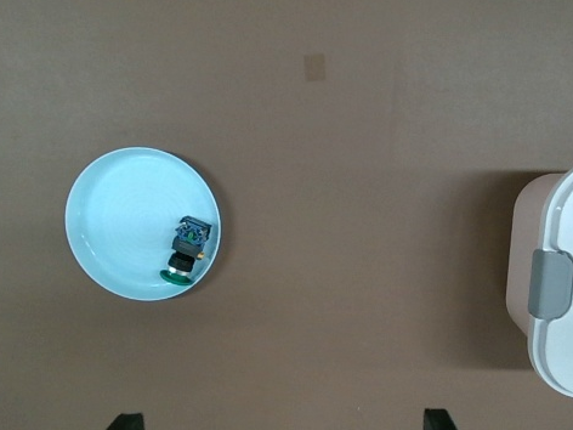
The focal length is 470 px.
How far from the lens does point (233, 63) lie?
0.559 metres

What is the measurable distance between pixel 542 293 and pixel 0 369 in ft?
2.176

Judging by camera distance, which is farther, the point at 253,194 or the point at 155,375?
the point at 155,375

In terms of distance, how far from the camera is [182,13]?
1.822 ft

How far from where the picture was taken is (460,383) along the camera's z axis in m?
0.593

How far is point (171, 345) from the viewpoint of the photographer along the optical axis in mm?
610

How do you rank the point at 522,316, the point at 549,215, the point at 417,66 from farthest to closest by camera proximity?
the point at 417,66, the point at 522,316, the point at 549,215

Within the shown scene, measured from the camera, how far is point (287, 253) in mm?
584

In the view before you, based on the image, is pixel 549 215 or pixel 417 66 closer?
pixel 549 215

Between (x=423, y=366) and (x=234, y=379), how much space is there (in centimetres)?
24.7

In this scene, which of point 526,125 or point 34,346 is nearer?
point 526,125

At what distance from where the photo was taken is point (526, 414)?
1.944ft

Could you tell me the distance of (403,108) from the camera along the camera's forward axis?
0.552 m

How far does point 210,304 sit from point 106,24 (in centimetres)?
35.0

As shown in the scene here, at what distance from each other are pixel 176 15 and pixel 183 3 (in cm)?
1.6

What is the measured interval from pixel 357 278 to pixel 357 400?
0.166 meters

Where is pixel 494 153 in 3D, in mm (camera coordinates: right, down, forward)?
(250, -74, 552)

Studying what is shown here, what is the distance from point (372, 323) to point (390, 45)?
33.7cm

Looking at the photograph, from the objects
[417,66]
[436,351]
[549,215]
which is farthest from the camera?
[436,351]

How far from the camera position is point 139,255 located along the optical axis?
594 mm

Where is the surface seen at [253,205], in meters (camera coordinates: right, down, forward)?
(-0.040, -0.010, 0.579)

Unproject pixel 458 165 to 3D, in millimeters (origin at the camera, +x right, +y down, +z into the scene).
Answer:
(207, -59, 557)

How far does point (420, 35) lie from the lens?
1.773 feet
